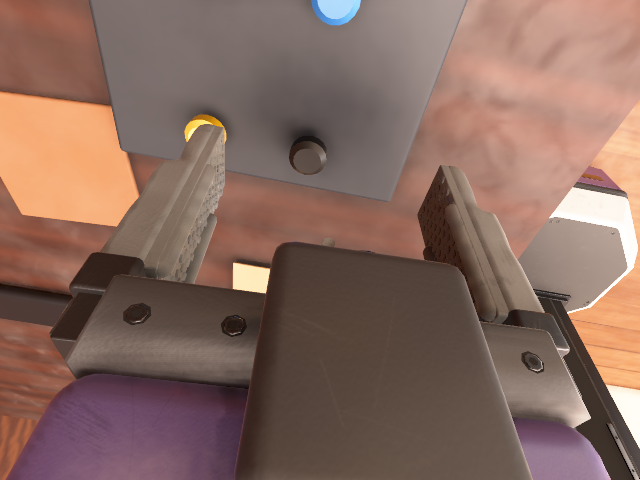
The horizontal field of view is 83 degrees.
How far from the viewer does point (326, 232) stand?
0.909 ft

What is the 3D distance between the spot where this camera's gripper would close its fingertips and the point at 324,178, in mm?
79

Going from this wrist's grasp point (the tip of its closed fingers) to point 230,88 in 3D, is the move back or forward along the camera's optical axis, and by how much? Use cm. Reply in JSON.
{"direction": "forward", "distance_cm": 4.4}

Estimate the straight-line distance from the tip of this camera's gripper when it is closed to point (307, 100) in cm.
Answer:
6.8

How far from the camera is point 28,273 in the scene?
338mm

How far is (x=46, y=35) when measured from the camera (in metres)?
0.198

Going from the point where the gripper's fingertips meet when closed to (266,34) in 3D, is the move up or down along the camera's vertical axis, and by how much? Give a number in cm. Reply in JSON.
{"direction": "up", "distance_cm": 7.4}

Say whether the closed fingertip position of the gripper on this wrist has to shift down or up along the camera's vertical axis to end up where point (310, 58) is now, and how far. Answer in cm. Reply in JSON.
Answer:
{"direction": "up", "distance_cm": 6.5}

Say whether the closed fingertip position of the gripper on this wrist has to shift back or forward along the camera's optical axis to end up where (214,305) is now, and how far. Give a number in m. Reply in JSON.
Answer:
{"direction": "back", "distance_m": 0.085}

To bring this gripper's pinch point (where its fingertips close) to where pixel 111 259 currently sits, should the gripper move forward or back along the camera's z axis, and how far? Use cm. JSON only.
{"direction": "back", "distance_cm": 7.1}

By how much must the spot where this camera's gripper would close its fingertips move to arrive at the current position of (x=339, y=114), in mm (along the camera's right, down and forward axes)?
(7, -43, 49)

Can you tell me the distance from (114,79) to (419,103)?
170 mm

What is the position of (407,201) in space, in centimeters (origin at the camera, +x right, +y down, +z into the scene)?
(6.1, -2.7, 25.3)

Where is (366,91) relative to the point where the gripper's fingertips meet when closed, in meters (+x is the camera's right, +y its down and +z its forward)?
(0.021, -0.052, 0.040)

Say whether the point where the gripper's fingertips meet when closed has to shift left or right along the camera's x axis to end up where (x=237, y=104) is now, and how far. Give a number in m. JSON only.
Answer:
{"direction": "left", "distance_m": 0.051}

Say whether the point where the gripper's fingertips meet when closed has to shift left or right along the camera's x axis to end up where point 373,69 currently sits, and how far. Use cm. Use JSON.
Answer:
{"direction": "right", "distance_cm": 2.4}

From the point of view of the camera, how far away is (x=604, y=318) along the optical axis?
1470 millimetres

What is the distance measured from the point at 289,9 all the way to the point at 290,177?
9.3 centimetres

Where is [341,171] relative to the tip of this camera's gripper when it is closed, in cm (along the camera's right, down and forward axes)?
(1.0, -1.5, 7.3)

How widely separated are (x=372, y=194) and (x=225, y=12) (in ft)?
0.428
